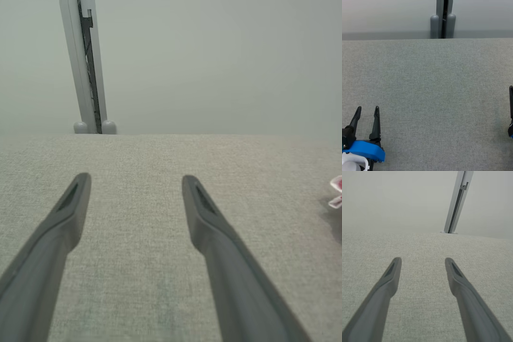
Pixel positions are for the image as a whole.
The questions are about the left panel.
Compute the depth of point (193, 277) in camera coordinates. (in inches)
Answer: Around 6.5 in
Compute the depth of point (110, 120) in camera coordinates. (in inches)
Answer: Around 24.6 in
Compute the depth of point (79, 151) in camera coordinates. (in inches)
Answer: Around 11.4 in
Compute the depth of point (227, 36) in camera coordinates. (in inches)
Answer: Around 20.6 in
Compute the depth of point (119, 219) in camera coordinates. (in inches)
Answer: Around 7.8 in
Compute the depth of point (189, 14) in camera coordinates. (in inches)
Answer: Around 19.4 in
